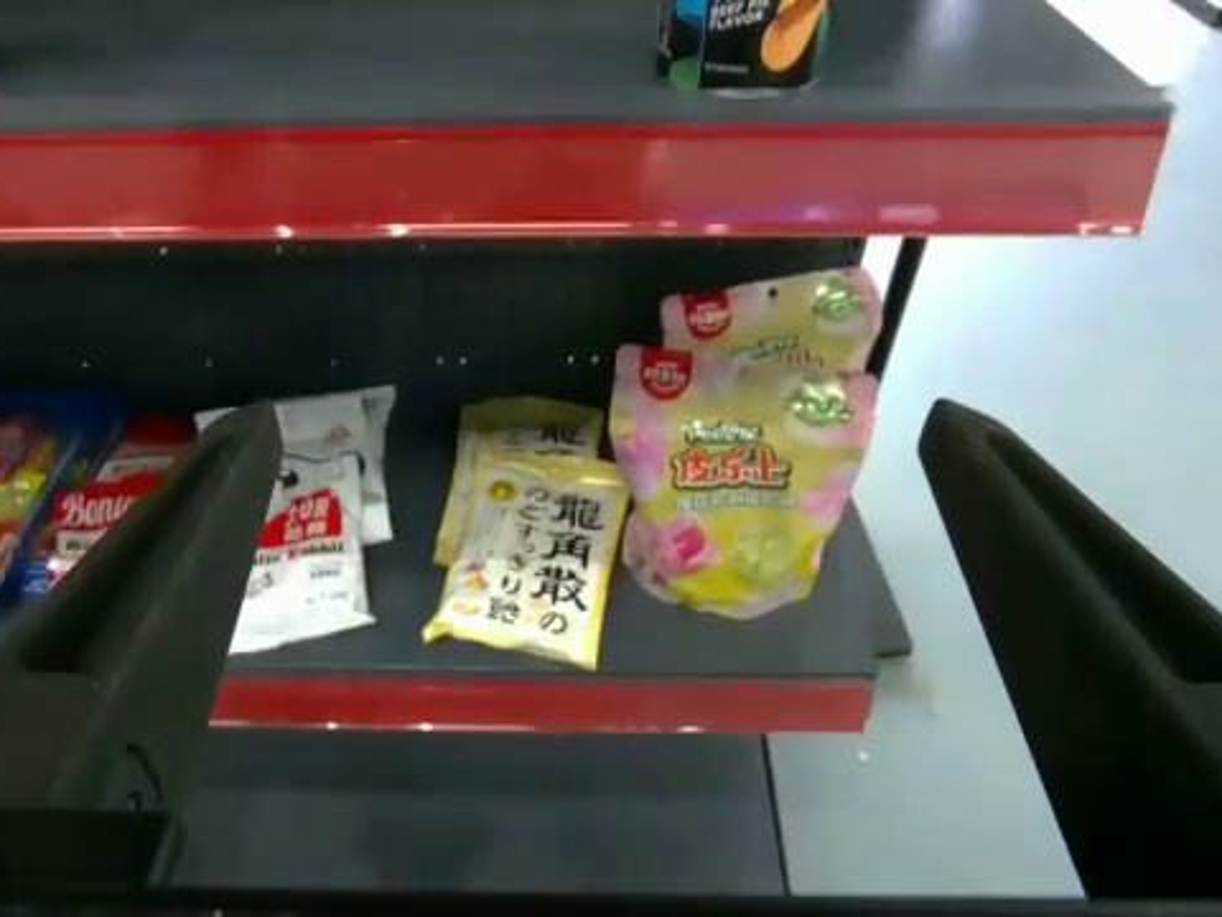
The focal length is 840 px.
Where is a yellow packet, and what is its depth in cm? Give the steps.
Location: (525, 584)
Edge pixels: (460, 541), (611, 568)
Span in the image = sqrt((611 - 460)**2 + (568 - 541)**2) = 153 px
Physical span ~ 12.0 cm
Distance = focal length * physical span / span in the image = 840 * 12.0 / 153 = 65.9 cm
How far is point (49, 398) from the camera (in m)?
0.787
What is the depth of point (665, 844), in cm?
92.7
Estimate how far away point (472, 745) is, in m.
0.994
